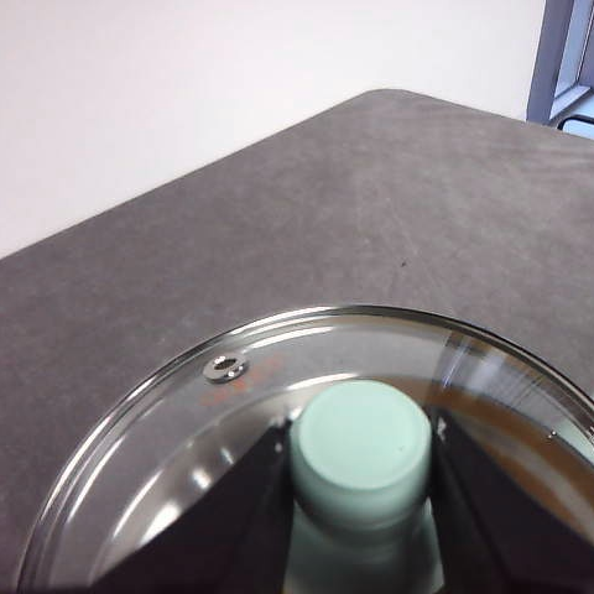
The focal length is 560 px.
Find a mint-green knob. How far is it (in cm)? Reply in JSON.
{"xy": [359, 439], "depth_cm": 11.0}
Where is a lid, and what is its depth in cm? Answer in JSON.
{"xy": [175, 433], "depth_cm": 16.2}
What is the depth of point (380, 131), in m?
0.74
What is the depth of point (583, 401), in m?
0.17
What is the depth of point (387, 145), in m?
0.71
